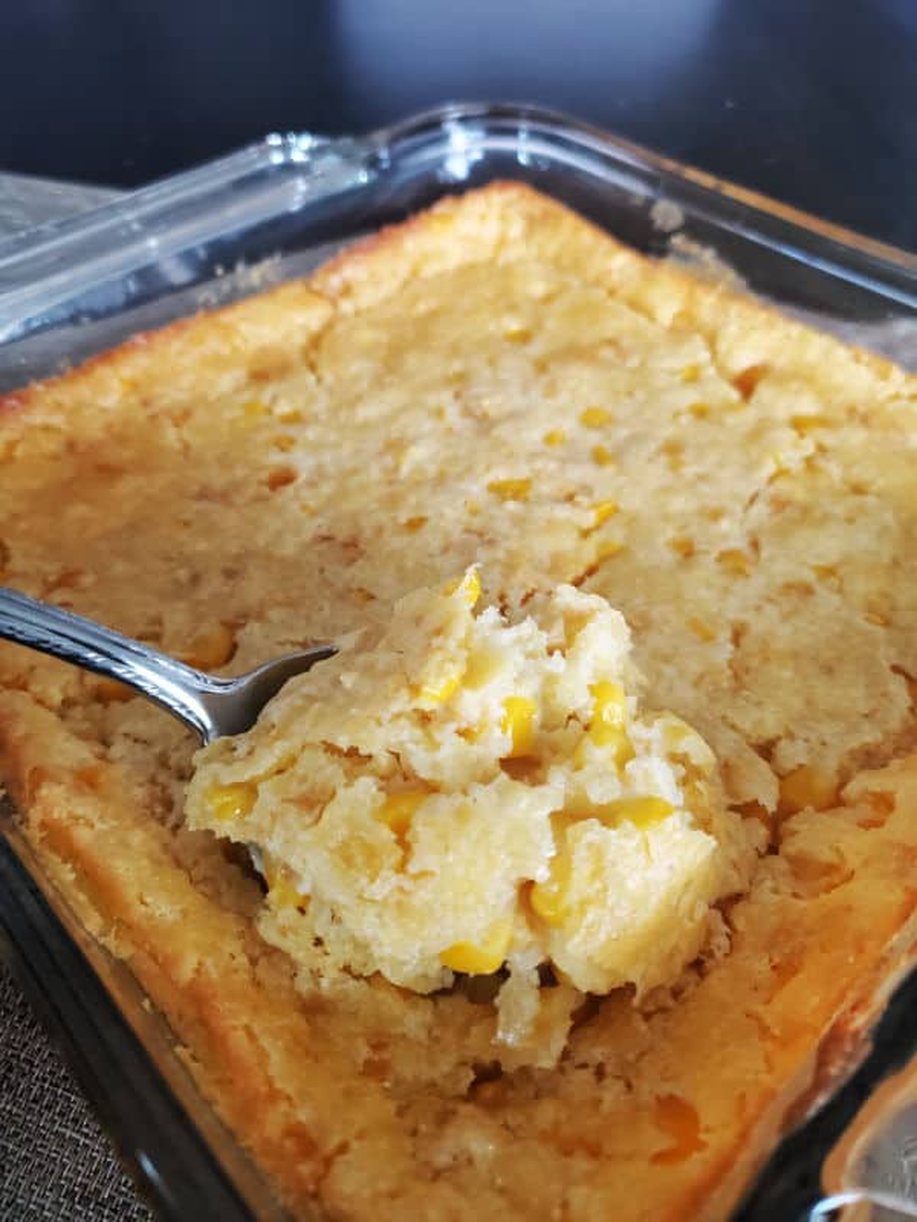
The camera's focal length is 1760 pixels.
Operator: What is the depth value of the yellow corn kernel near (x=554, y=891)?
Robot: About 23 cm.
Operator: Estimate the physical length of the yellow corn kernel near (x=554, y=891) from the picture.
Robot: About 1 cm.
